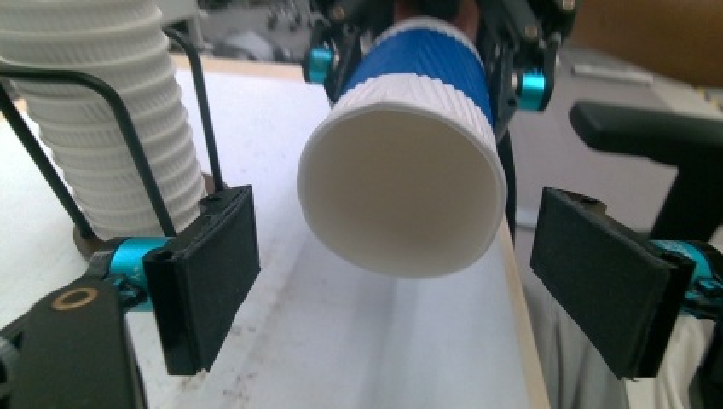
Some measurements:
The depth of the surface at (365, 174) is 11.2 cm.
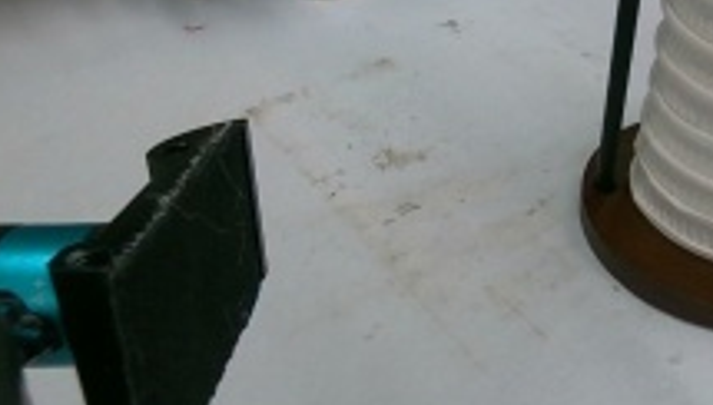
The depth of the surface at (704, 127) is 19.7 cm.
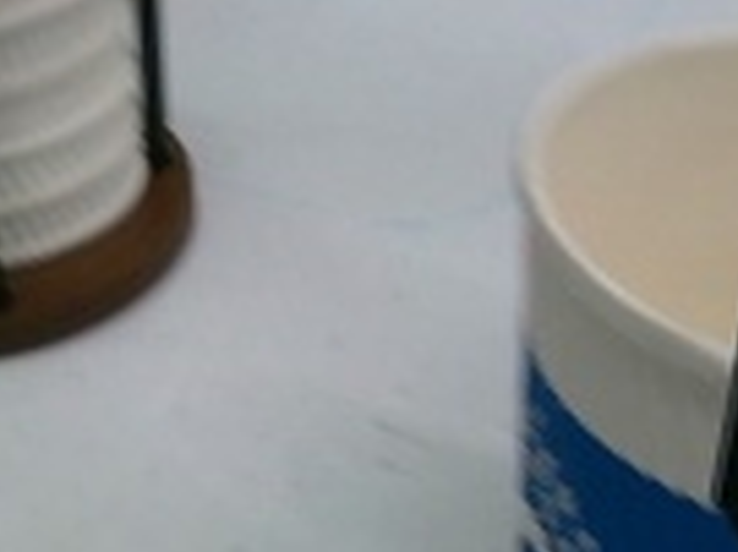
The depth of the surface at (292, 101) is 34.7 cm.
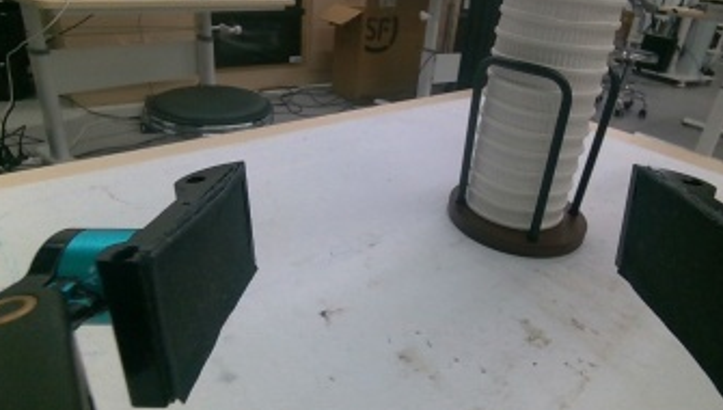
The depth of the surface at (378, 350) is 23.9 cm.
